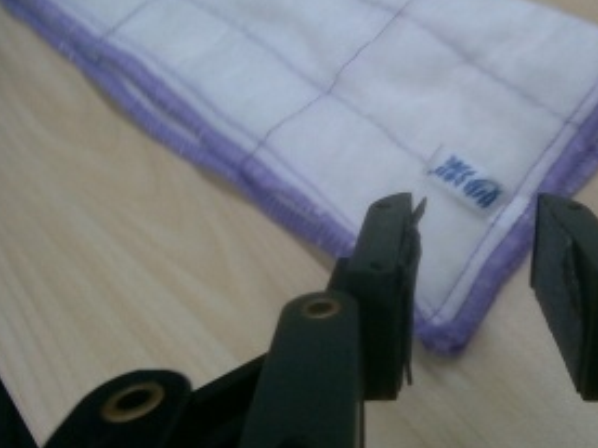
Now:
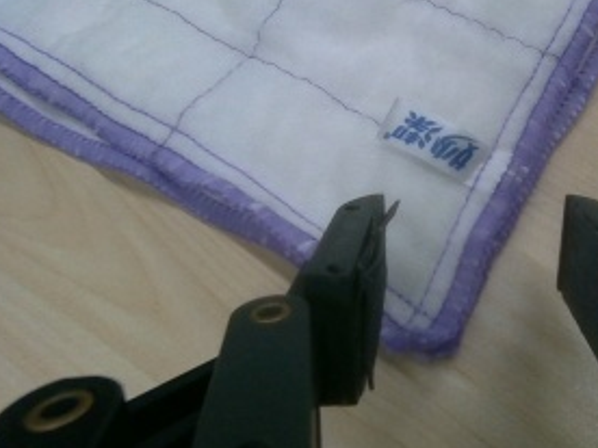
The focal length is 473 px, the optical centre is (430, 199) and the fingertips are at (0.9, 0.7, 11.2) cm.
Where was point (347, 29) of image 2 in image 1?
[408, 81]
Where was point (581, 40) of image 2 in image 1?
out of view
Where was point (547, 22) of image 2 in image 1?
[572, 97]
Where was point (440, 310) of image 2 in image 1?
[454, 318]
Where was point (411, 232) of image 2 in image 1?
[439, 252]
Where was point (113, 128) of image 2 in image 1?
[213, 137]
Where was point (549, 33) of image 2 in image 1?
[573, 106]
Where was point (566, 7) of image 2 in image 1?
[590, 86]
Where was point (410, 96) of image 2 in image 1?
[453, 142]
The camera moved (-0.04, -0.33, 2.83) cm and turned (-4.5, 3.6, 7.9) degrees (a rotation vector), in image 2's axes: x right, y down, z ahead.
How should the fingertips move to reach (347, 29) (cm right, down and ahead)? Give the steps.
Same point in image 1: (408, 81)
Lens distortion: small, but the shift is too small to rely on once the turn is undone
Depth by eye: about 15.6 cm
Right of the camera = (x - centre x) * depth / focal length = (347 - 430) * 15.6 / 473 = -2.7 cm
Down from the camera = (y - centre y) * depth / focal length = (29 - 199) * 15.6 / 473 = -5.6 cm
From the fingertips = (right, down, depth) - fingertips = (-2.7, -5.6, 15.6) - (0.9, 0.7, 11.2) = (-3.6, -6.3, 4.4) cm
Would the fingertips close on that exact spot? no
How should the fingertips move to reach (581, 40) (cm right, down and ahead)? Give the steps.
Same point in image 1: out of view, so can't triangulate
Depth by eye: about 13.8 cm
Right of the camera = (x - centre x) * depth / focal length = (581 - 430) * 13.8 / 473 = 4.4 cm
Down from the camera = (y - centre y) * depth / focal length = (40 - 199) * 13.8 / 473 = -4.6 cm
From the fingertips = (right, down, depth) - fingertips = (4.4, -4.6, 13.8) - (0.9, 0.7, 11.2) = (3.5, -5.3, 2.6) cm
Would the fingertips close on that exact spot? no
